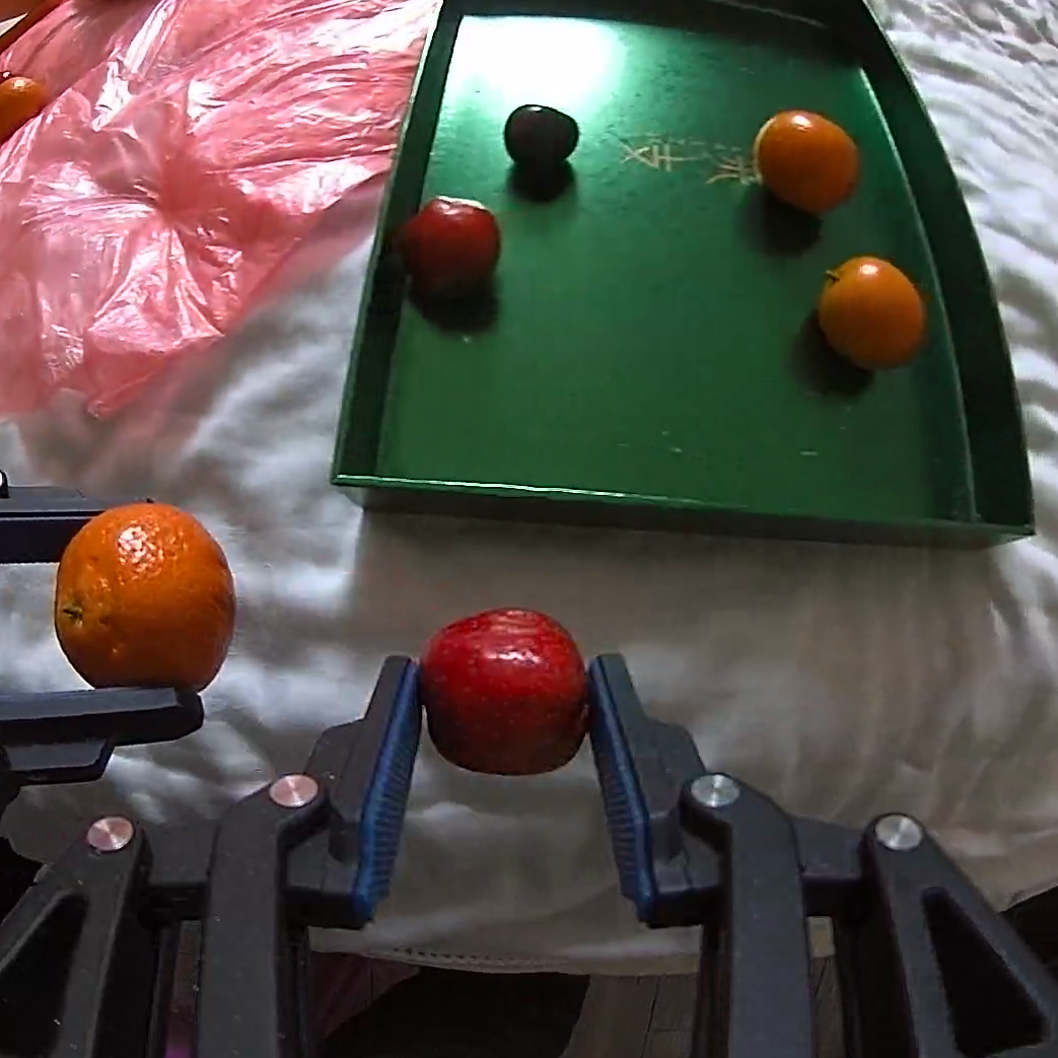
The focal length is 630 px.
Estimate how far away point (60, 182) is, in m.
0.216
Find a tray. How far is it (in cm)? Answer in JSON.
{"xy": [682, 504], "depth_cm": 15.7}
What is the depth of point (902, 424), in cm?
18.9
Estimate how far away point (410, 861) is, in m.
0.180
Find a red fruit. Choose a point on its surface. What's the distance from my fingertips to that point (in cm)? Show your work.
Where the fingertips would meet: at (507, 683), depth ≈ 12.9 cm
Red fruit: at (503, 689), depth ≈ 10.7 cm
Ahead = object depth - fingertip depth = 10.7 - 12.9 = -2.2 cm
Right of the fingertips ≈ -0.1 cm
Down from the fingertips ≈ -0.5 cm
Straight-line distance = √(ahead² + right² + down²) = √((-2.2)² + (-0.1)² + (-0.5)²) = 2.3 cm
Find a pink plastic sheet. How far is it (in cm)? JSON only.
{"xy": [114, 216], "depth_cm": 20.9}
